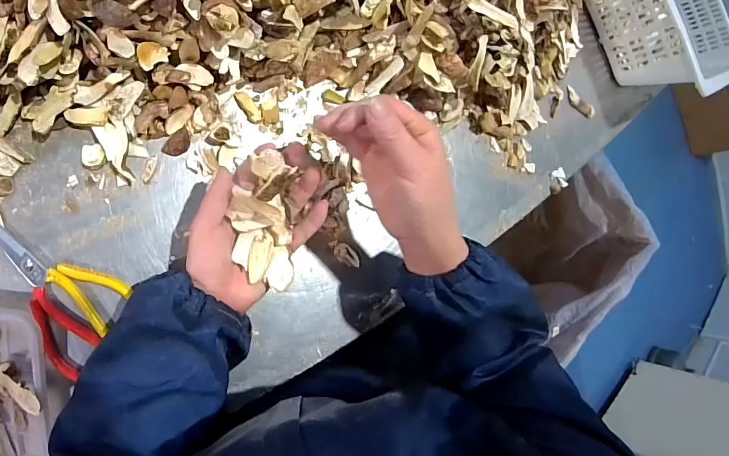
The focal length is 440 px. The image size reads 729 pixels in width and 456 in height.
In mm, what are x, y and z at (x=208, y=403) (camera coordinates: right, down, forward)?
(-121, 143, 313)

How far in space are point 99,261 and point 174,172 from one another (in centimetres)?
10.7

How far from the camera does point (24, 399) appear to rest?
0.267 metres

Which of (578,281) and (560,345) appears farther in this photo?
(578,281)

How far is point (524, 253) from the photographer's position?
0.953m

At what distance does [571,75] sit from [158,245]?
2.024 feet

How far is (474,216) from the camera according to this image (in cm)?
49.6

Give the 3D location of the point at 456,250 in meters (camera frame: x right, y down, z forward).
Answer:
(0.070, 0.017, 0.322)

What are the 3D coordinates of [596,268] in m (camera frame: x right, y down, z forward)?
(0.496, 0.081, 0.821)

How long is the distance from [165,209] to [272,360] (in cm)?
17.4

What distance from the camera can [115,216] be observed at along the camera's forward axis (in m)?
0.335

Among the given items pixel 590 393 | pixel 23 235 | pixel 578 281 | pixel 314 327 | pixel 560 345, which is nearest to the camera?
pixel 23 235

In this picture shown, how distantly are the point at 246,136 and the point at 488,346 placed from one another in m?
0.294

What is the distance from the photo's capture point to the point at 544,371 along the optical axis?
0.340m

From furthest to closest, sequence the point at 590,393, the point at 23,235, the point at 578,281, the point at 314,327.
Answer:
the point at 590,393
the point at 578,281
the point at 314,327
the point at 23,235

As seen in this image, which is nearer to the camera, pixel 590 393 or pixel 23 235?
pixel 23 235

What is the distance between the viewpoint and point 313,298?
1.350ft

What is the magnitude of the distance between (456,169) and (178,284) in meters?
0.326

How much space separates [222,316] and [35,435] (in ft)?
0.802

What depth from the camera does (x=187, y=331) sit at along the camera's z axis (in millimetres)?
283

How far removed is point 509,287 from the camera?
0.336 metres

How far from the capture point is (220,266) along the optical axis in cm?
32.3
